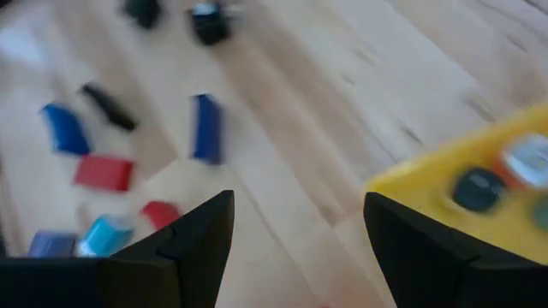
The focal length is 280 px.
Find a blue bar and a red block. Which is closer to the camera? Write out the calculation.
Blue bar: at (204, 128), depth ~ 25.4 cm
Red block: at (102, 171), depth ~ 29.2 cm
Comparison: 25.4 < 29.2
Answer: blue bar
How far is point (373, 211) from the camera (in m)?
0.097
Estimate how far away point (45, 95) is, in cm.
36.5
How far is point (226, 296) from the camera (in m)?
0.246
